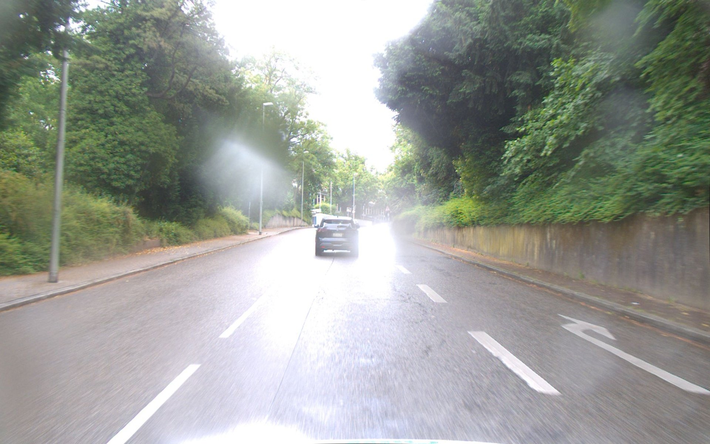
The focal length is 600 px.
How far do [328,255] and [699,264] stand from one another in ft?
50.8

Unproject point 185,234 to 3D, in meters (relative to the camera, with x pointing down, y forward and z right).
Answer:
(0.76, 30.29, -8.88)

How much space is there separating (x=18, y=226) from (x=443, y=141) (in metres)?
16.6

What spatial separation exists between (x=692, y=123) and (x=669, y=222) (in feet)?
6.18

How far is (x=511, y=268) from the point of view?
1873 cm

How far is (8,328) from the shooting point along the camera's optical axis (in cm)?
864

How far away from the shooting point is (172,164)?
93.4 feet

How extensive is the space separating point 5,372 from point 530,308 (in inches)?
316

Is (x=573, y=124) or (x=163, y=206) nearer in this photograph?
(x=573, y=124)

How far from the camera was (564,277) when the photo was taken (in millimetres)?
15624

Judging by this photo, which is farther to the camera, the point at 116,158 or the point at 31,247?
the point at 116,158

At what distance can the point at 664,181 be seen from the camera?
11724mm

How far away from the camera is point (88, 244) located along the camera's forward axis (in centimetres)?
1872

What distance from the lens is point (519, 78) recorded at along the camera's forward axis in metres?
19.7

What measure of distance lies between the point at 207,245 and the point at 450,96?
14644 millimetres

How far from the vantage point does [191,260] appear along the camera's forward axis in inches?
844

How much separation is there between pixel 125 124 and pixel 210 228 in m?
12.6

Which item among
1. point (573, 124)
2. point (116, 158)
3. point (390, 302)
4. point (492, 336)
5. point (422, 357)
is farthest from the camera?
point (116, 158)

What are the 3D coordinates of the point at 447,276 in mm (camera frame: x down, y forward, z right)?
(1506, 16205, 2351)

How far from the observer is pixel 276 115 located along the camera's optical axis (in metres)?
61.5

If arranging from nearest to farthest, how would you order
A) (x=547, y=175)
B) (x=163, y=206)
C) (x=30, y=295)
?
(x=30, y=295) → (x=547, y=175) → (x=163, y=206)

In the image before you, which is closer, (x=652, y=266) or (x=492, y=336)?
(x=492, y=336)

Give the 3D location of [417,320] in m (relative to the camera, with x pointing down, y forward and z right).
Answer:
(1.48, 9.13, 0.87)
